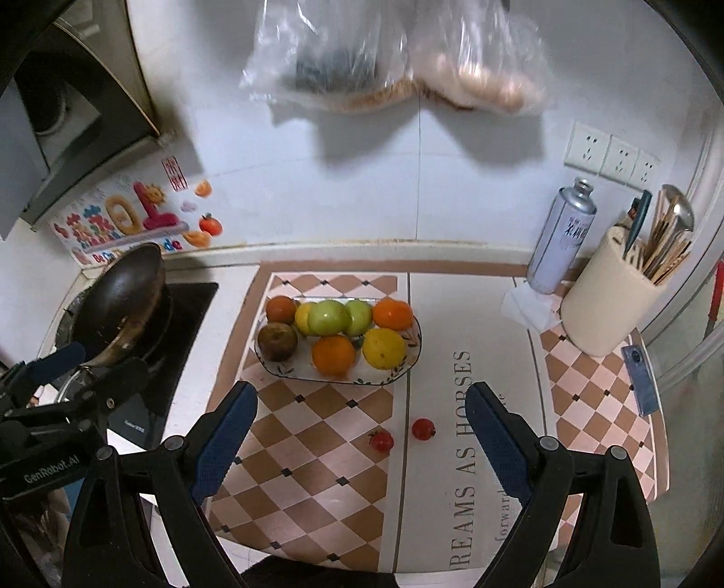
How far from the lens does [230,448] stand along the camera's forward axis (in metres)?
0.084

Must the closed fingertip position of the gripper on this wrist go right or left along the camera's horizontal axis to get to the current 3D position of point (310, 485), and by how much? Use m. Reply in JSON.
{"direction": "left", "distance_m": 0.072}

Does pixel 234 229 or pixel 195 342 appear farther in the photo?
pixel 234 229

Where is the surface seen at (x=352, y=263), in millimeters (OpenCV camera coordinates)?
(-17, -93, 582)

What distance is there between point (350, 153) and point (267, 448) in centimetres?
47.8

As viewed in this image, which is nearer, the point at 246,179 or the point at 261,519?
the point at 261,519

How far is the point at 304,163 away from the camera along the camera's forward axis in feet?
1.389

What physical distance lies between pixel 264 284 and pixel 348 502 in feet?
1.473

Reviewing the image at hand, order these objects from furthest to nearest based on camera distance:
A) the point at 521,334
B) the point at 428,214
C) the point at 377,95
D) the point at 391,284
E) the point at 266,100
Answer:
the point at 391,284 > the point at 428,214 > the point at 521,334 > the point at 266,100 > the point at 377,95

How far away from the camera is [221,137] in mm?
374

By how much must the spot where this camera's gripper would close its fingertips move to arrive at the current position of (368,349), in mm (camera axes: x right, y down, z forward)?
(10, 24, 264)

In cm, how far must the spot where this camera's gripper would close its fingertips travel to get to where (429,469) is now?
29.2

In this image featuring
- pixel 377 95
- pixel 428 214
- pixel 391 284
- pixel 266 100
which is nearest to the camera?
pixel 377 95

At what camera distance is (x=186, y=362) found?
469 mm

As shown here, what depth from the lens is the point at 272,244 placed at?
0.582m

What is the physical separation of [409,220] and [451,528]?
1.700 feet

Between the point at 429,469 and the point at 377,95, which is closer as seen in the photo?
the point at 377,95

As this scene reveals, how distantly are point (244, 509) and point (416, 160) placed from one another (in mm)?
604

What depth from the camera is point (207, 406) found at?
1.349 ft

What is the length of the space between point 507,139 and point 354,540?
631 millimetres

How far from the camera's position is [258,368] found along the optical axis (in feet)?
1.480

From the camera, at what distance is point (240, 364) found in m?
0.460

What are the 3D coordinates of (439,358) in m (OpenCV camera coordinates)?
(0.128, 0.082, 0.435)

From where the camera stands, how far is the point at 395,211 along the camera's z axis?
49.2cm

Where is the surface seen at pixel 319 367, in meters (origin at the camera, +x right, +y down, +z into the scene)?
(-0.060, 0.088, 0.402)

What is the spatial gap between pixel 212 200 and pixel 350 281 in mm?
336

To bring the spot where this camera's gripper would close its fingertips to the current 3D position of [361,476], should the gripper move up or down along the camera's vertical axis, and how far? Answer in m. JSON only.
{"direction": "down", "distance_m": 0.197}
